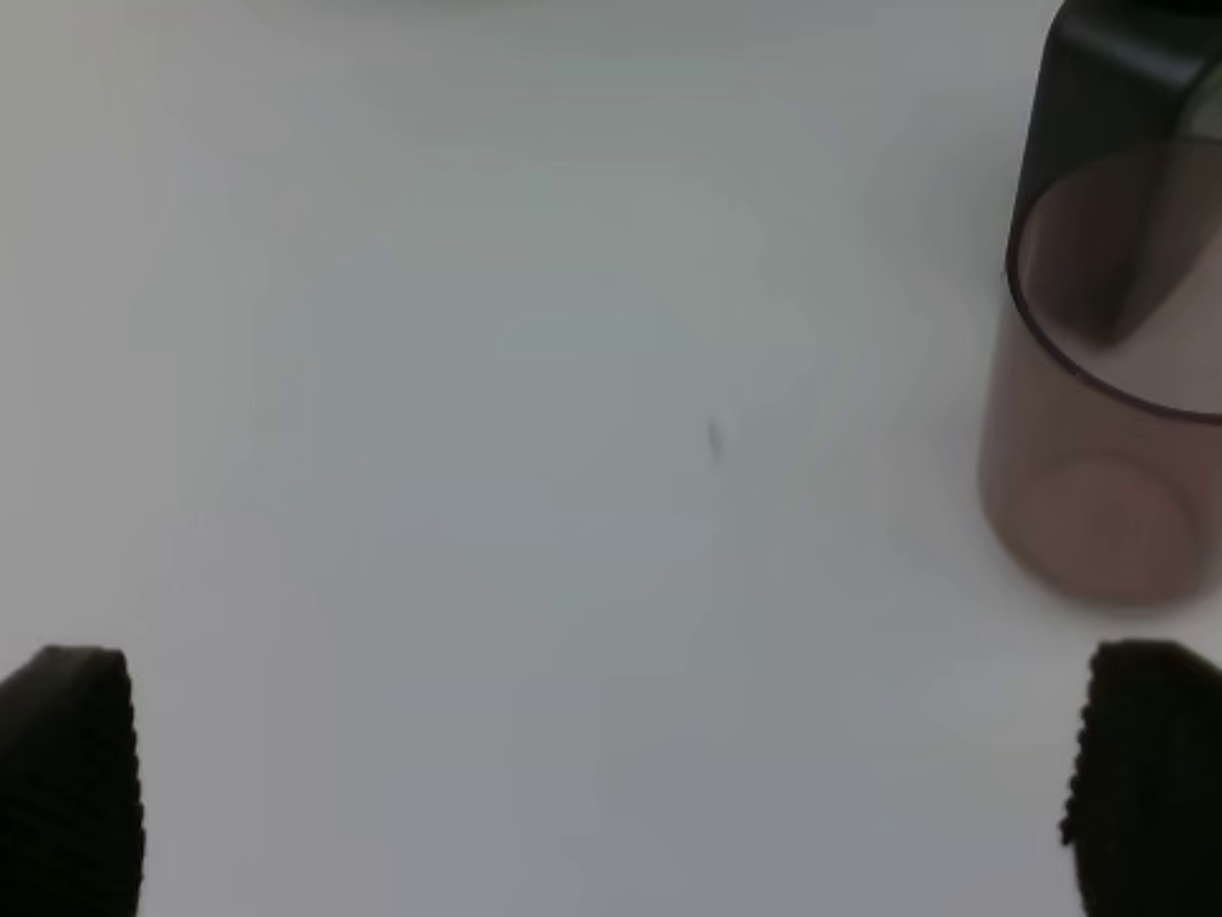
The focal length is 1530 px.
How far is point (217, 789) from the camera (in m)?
0.35
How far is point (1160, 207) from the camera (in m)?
0.33
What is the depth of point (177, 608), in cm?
38.0
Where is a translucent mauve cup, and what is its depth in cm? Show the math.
Location: (1175, 361)
Endpoints: (1143, 602), (1206, 141)
Span in the image = √((1206 − 1143)² + (602 − 141)²) = 465 px
Physical span ≈ 10.6 cm
Depth = focal length × physical span / span in the image = 1530 × 10.6 / 465 = 34.9 cm
